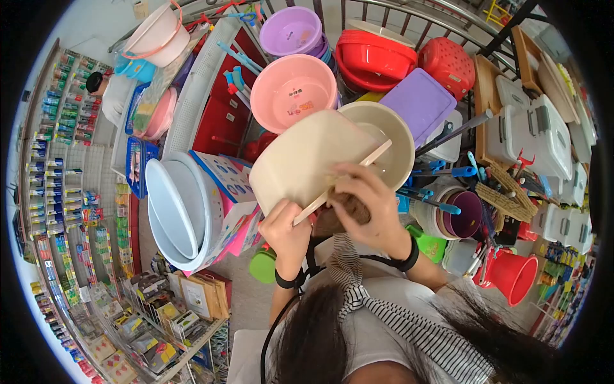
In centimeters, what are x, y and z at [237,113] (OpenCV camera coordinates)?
(-45.5, -51.1, 120.0)

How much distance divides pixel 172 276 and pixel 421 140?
1.918m

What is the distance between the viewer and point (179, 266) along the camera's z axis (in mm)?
532

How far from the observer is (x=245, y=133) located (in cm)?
140.5

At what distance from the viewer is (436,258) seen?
3.392 feet

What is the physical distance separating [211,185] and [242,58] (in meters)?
0.561

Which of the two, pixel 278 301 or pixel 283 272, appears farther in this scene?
pixel 278 301

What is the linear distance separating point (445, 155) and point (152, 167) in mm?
1291

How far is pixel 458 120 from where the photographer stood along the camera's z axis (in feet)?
2.443

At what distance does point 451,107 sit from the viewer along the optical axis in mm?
645

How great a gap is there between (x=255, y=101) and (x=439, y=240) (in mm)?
1325

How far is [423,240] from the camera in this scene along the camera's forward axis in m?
1.059

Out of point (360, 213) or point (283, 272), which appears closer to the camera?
point (360, 213)

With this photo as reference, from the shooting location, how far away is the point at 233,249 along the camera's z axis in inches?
36.61

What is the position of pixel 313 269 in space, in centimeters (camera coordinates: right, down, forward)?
(1.8, 18.5, 42.6)

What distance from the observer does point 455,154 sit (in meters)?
0.834

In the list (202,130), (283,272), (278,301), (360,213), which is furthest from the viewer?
(202,130)

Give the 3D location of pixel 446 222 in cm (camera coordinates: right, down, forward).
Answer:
(62.7, 14.6, 69.4)

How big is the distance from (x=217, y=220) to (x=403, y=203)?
1.196 meters

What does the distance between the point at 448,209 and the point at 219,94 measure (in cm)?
118.8

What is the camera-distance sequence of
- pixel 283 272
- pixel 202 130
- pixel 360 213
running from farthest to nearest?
pixel 202 130, pixel 283 272, pixel 360 213

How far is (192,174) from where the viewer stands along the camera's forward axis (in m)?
0.493
